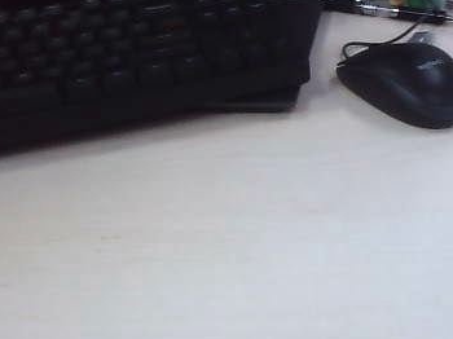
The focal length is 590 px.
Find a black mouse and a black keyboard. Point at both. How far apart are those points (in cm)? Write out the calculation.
Black mouse: at (409, 79), depth ≈ 39.3 cm
Black keyboard: at (0, 82), depth ≈ 38.4 cm
Offset in the image plane ≈ 26.8 cm
Depth offset = 39.3 − 38.4 = 0.9 cm
Total distance = √(offset in the image plane² + depth offset²) = √(26.8² + 0.9²) = 26.8 cm
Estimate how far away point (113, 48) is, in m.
0.412
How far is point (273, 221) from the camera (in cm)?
32.5
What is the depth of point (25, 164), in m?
0.382
